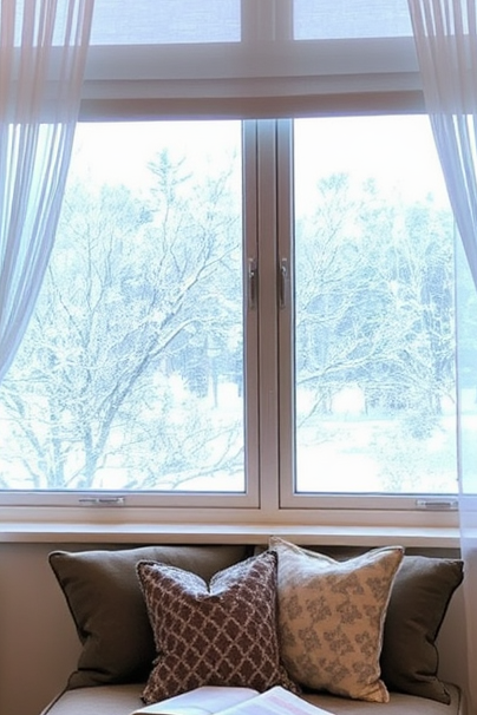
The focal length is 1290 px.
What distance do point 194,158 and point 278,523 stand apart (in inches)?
40.9

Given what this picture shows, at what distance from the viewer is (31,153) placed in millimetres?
3426

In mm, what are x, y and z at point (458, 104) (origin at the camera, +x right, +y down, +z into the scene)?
(560, -643, 3294)

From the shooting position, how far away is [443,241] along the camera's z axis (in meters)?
3.51

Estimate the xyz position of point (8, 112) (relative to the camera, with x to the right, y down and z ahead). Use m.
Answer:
(-0.61, -0.65, 3.44)

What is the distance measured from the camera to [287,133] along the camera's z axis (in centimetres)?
355

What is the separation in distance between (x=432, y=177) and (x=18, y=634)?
171cm

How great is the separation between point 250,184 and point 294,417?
65cm

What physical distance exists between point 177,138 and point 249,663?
1446 mm

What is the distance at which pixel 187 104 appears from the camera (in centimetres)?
352

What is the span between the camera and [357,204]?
3539mm

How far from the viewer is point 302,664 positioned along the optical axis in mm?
3163

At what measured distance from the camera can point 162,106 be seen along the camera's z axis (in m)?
3.53

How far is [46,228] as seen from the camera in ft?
11.3

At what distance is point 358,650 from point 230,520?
0.63 metres

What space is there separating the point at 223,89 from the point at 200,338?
0.68 meters

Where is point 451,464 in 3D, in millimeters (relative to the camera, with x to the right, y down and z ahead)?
(587, 295, 3546)

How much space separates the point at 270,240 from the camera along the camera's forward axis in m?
3.57
